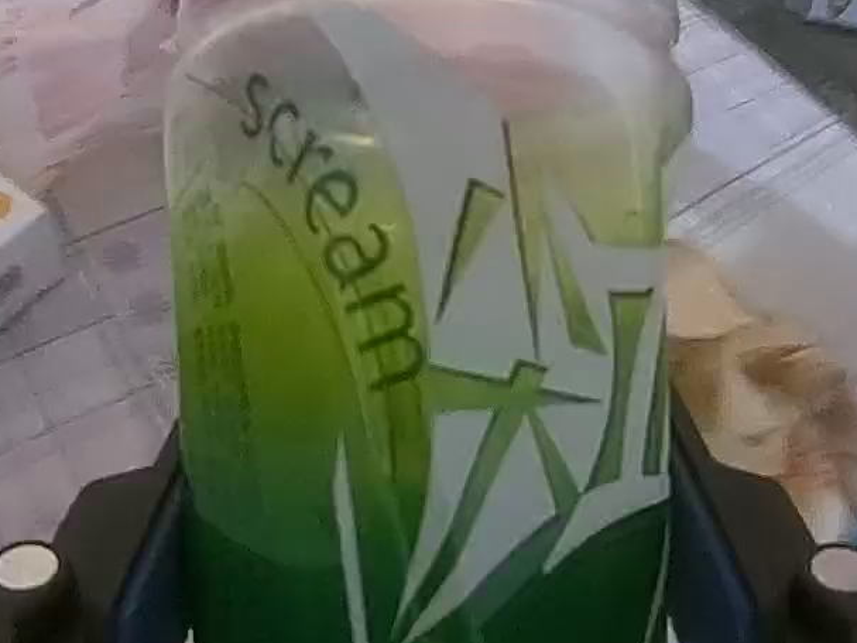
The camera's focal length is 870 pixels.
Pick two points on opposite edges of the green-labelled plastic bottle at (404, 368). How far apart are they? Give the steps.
Real span ≈ 5.0 cm
Edges: (177, 368), (665, 368)
Apparent span = 665 - 177 = 488 px
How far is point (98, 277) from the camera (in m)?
0.266
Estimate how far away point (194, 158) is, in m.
0.090
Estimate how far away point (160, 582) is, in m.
0.080
